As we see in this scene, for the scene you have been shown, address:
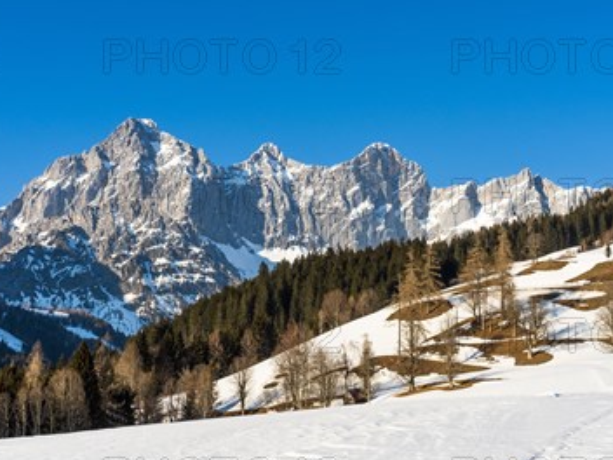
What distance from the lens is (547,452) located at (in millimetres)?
18869

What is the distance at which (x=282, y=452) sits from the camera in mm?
19278

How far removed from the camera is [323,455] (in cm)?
1860

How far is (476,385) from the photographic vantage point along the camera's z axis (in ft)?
212

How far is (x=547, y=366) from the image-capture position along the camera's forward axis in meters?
76.5

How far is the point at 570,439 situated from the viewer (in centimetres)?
2118

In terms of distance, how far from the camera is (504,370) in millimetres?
79855

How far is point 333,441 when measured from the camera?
21.4 m

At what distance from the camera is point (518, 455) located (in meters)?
18.3

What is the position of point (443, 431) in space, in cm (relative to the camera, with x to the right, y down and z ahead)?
(508, 756, 2366)
